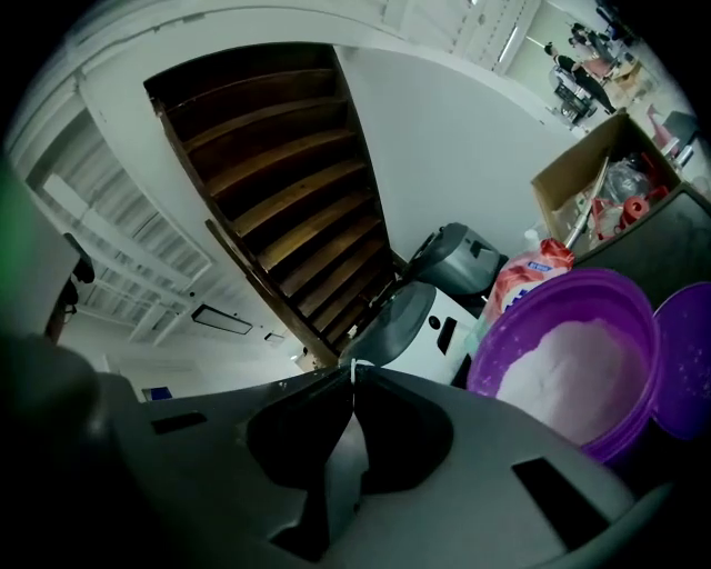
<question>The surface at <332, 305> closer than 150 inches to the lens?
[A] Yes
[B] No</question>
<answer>[A]</answer>
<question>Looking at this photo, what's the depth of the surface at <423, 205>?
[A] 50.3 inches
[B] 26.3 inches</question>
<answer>[A]</answer>
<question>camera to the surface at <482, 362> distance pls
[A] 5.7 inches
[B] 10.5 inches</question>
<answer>[A]</answer>
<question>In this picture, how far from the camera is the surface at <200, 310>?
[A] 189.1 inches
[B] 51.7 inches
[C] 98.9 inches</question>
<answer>[B]</answer>
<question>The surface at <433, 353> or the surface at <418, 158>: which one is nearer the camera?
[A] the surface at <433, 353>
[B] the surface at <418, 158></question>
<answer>[A]</answer>
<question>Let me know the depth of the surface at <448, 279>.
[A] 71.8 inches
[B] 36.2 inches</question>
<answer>[B]</answer>
